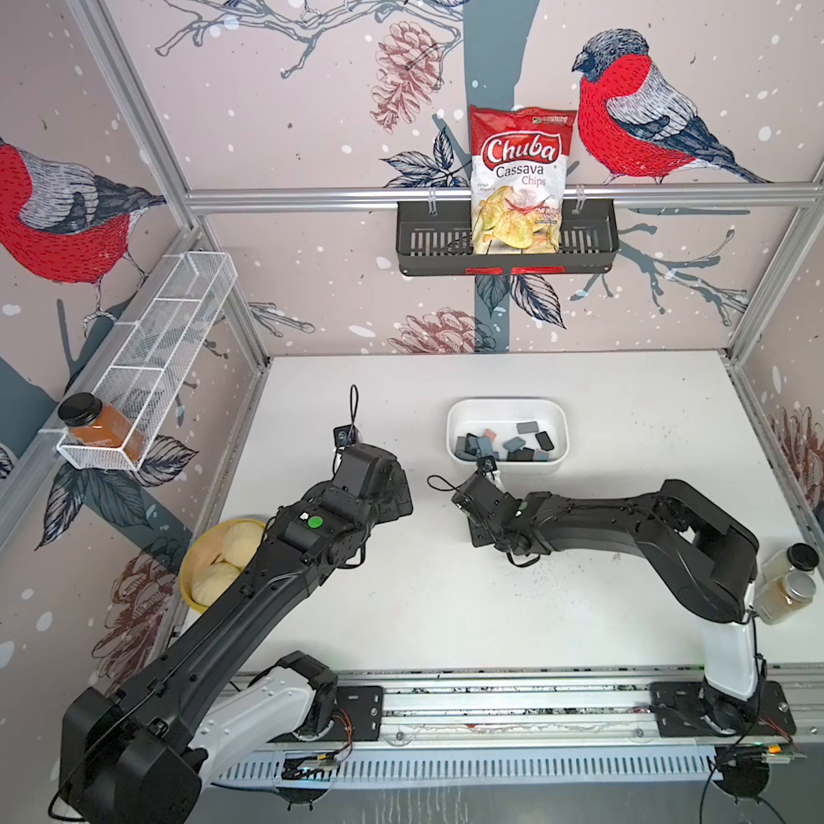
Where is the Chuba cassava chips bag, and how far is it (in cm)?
(518, 198), 86.7 cm
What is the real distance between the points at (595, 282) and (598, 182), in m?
0.244
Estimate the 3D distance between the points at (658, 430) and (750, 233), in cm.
45.6
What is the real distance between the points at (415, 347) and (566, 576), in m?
0.660
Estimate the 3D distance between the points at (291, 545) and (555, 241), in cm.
67.3
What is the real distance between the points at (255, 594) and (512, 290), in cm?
86.9
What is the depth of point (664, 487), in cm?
55.2
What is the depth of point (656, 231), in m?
1.057
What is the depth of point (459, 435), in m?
1.063
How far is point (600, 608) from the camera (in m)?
0.850
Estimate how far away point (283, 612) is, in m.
0.496
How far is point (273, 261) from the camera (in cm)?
109.0
